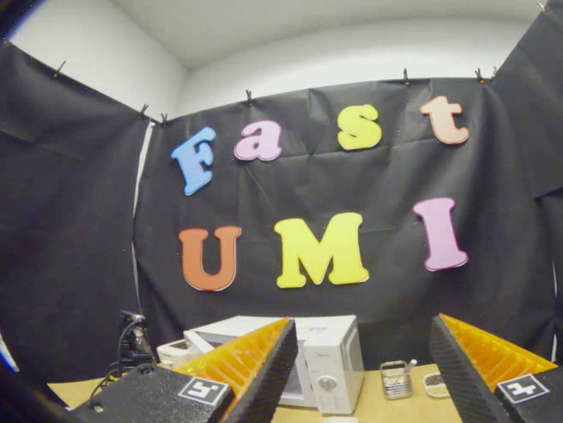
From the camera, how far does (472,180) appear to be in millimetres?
868

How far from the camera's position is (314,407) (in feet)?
1.776

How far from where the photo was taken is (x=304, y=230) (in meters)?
1.091

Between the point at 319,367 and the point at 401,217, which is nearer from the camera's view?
the point at 319,367

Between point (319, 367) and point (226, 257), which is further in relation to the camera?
point (226, 257)

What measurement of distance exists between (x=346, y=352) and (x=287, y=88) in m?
1.386

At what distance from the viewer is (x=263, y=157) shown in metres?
1.222

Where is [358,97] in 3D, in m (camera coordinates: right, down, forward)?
(0.341, -0.625, 1.183)

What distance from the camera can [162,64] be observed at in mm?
1990

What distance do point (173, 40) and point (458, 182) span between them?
2591mm

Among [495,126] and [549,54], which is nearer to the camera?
[549,54]

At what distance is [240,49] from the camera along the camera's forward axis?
2115 millimetres

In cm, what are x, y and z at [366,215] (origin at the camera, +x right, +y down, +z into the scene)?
(32.7, 1.7, 101.9)

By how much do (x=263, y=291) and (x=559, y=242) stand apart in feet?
3.860

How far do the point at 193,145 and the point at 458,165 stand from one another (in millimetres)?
1204

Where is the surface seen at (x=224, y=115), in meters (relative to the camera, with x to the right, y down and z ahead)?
(-0.312, -0.538, 1.309)

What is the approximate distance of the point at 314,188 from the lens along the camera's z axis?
44.35 inches

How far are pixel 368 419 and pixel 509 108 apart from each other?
1.409 metres

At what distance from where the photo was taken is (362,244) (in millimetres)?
992

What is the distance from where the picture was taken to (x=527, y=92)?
671 mm

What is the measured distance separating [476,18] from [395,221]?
7.787 ft
